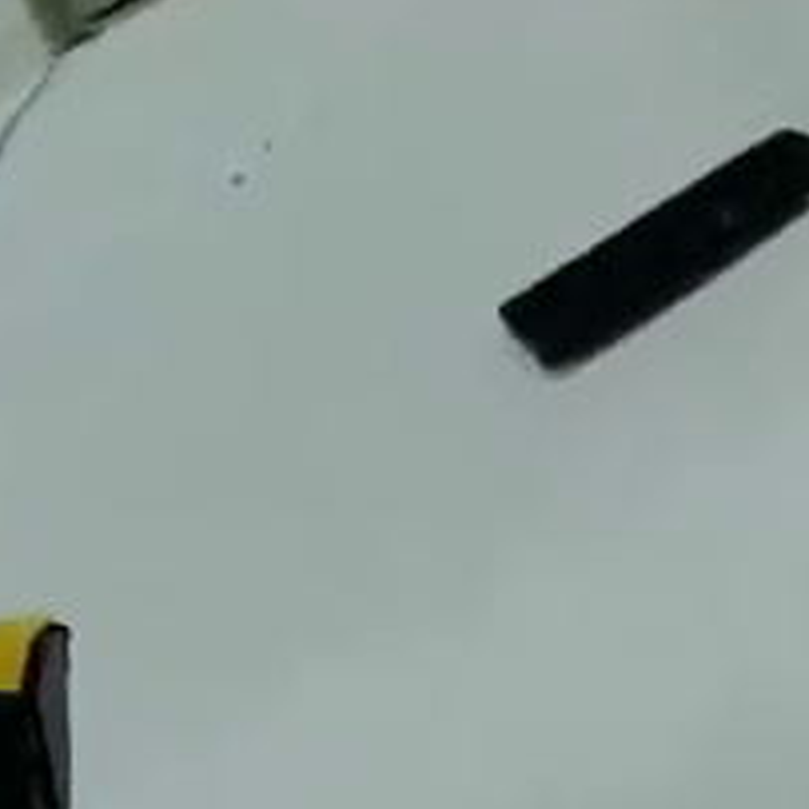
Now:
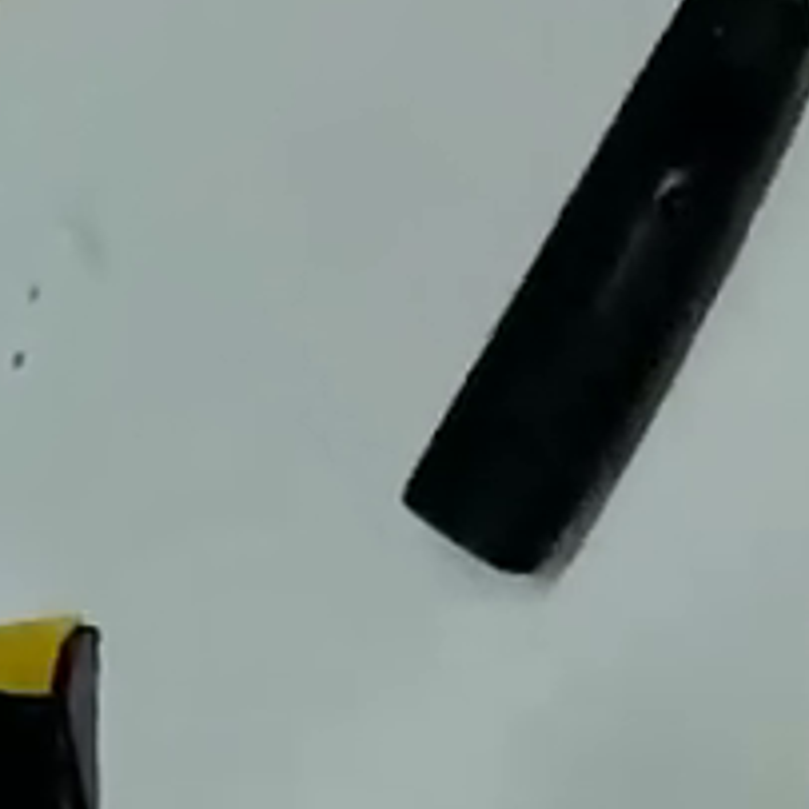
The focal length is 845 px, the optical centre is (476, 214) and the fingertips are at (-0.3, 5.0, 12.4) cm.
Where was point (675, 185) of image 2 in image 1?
[723, 221]
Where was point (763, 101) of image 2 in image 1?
[787, 202]
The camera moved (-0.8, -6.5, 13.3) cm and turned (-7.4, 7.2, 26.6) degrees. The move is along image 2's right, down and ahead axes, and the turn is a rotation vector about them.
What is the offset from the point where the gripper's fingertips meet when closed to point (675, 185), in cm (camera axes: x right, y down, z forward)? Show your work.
In image 1: (723, 221)
Lens distortion: small
Corrected for the turn = (723, 221) rotated by (7.4, -7.2, -26.6) degrees = (570, 30)
Shift in y = 30 - 185 = -155 px
Pixels from centre = 30 - 214 = -184 px
Depth = (focal length · move down - pixels from centre · move ahead) / shift = (845 · (-6.5) - (-184) · 13.3) / (-155) = (-5492.5 - (-2447.2)) / (-155) = -3045.3 / (-155) = 19.6 cm
Right of the camera = (x - centre x) · depth / focal length = (675 - 476) · 19.6 / 845 = 4.6 cm
Down from the camera = (y - centre y) · depth / focal length = (185 - 214) · 19.6 / 845 = -0.7 cm
Offset = (right, down, depth) - fingertips = (4.6, -0.7, 19.6) - (-0.3, 5.0, 12.4) = (4.9, -5.7, 7.2) cm
Is that point where the fingertips would close? no
